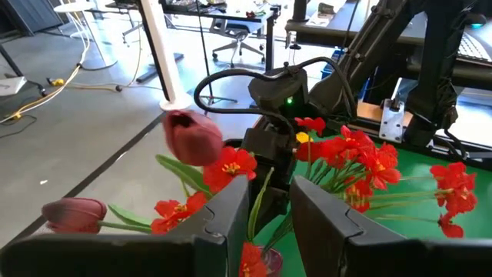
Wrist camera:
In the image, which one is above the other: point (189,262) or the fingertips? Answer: the fingertips
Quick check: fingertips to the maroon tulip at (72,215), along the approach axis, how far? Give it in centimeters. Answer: 7.3 centimeters
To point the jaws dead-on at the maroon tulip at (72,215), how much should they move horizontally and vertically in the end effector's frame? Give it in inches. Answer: 6.1 inches to the left, then 2.8 inches down
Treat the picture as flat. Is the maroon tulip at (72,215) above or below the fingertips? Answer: below
